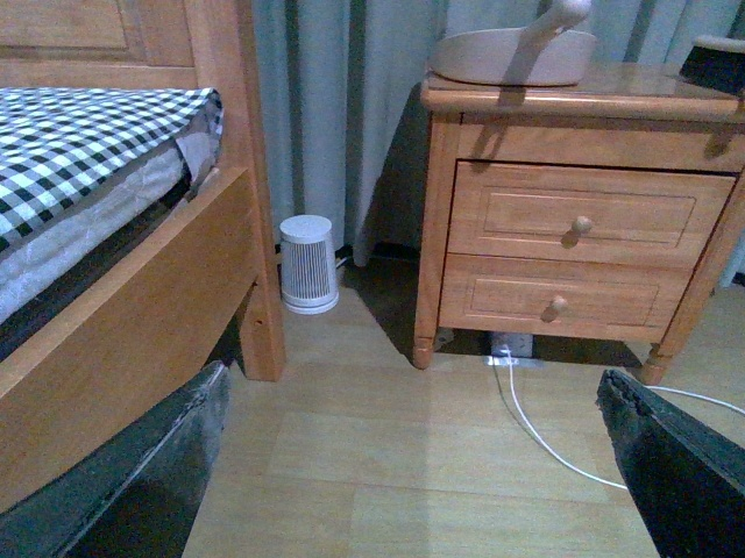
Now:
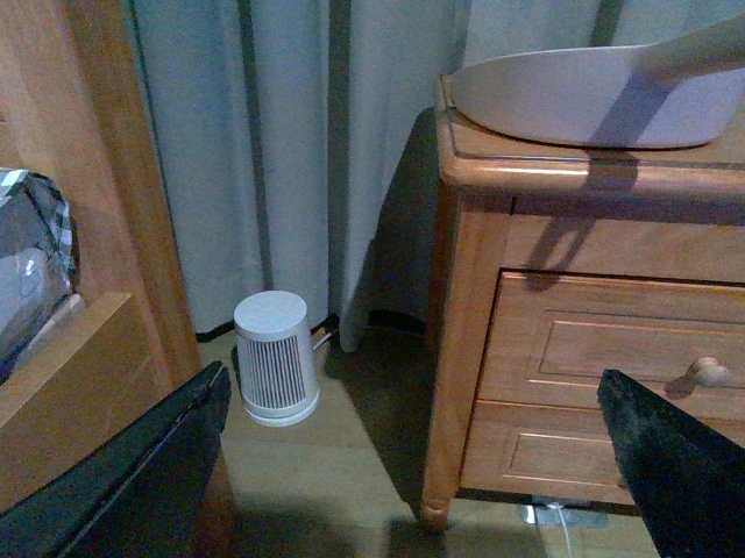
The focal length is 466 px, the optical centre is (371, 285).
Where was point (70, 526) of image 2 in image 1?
on the gripper
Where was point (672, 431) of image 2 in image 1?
on the gripper
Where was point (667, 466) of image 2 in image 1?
on the gripper
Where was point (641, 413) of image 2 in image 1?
on the gripper
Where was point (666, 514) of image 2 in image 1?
on the gripper
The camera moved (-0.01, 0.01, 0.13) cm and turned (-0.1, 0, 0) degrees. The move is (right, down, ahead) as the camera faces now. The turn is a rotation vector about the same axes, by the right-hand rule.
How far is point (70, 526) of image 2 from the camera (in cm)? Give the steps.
Match in image 1: it moves with the camera, so can't triangulate
Estimated depth ≈ 5.9 cm
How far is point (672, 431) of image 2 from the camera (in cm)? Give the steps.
Match in image 1: it moves with the camera, so can't triangulate
Estimated depth ≈ 8.0 cm
